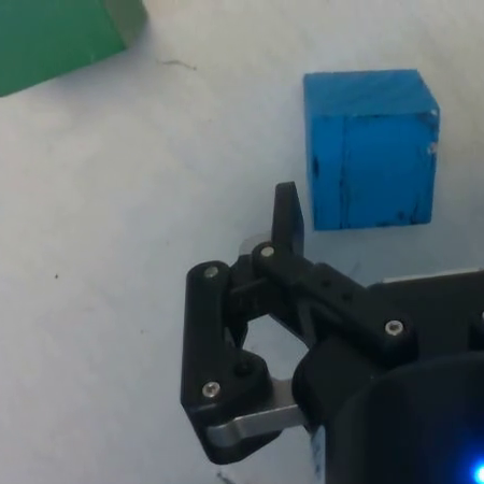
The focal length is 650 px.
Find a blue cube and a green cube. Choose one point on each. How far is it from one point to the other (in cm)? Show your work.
Blue cube: at (370, 121), depth ≈ 24.1 cm
Green cube: at (41, 40), depth ≈ 21.8 cm
Difference across the image ≈ 11.2 cm
Depth difference = 24.1 - 21.8 = 2.3 cm
Total distance = √(difference across the image² + depth difference²) = √(11.2² + 2.3²) = 11.4 cm
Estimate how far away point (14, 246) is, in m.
0.316
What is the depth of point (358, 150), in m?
0.247
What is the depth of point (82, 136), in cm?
28.7
